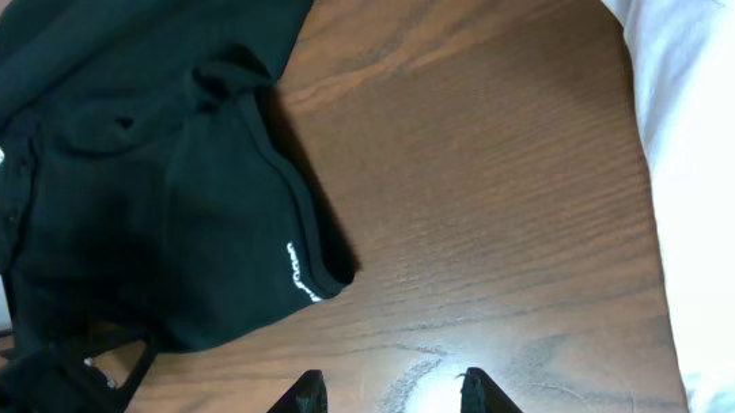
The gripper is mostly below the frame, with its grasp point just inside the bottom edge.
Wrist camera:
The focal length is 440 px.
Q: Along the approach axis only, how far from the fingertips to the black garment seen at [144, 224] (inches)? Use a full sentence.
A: In the pointing direction, the distance still to close between the jaws and the black garment seen at [144, 224] is 10 in.
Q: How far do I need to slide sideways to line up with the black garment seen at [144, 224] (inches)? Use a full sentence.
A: The side offset from the fingertips to the black garment seen at [144, 224] works out to 8 in left.
